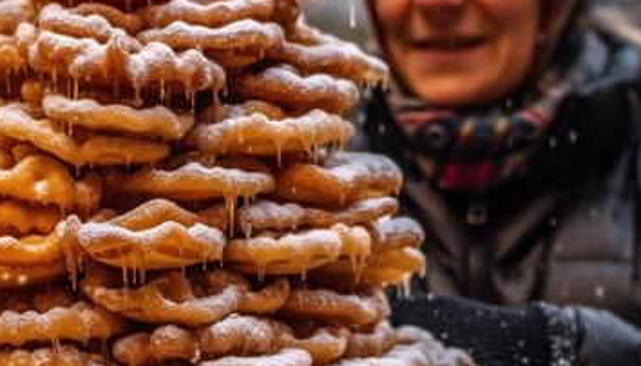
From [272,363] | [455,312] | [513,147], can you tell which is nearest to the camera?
[272,363]

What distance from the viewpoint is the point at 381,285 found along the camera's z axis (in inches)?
63.7

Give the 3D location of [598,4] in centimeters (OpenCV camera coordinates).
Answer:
(47, -30, 248)

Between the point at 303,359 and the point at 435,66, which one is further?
the point at 435,66

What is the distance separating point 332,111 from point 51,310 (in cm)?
35

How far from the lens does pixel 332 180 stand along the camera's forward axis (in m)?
1.45

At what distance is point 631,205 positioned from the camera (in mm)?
2171

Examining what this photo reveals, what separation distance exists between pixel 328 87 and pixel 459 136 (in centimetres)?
59

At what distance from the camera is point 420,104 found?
203 centimetres

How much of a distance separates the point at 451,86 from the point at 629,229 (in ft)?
1.15

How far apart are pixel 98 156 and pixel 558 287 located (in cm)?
88

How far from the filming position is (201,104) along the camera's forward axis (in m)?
1.45

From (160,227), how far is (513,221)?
858 millimetres

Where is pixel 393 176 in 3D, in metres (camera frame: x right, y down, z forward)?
(0.08, -0.01, 1.58)

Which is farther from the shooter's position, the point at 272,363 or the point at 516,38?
the point at 516,38

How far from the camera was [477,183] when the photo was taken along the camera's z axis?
205cm

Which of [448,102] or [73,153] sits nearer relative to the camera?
[73,153]

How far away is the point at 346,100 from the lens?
59.3 inches

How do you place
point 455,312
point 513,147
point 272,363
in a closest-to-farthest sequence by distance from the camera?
1. point 272,363
2. point 455,312
3. point 513,147

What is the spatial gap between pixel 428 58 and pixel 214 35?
2.18ft

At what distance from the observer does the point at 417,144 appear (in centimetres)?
200

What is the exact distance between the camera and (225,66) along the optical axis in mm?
1457

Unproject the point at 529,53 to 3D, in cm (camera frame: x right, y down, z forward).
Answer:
(30, -19, 213)
